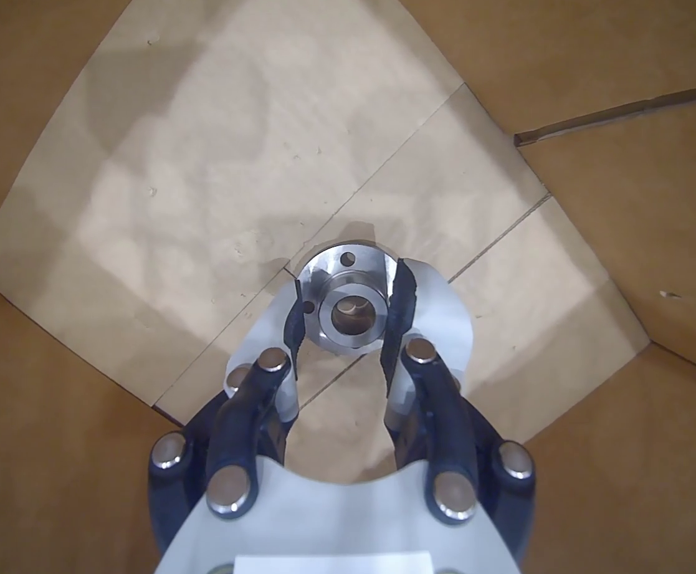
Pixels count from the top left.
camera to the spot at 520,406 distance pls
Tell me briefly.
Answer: The camera is 0.168 m from the spot at 520,406.
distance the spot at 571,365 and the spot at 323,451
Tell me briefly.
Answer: Close to 0.151 m.
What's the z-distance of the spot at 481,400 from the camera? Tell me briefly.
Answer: 0.165 m from the camera.
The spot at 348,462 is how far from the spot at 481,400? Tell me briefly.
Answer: Best guess: 0.086 m.
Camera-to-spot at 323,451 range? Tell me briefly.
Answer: 0.175 m or so.
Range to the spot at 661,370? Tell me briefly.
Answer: 0.149 m or so.
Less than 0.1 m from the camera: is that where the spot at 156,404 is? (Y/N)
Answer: N
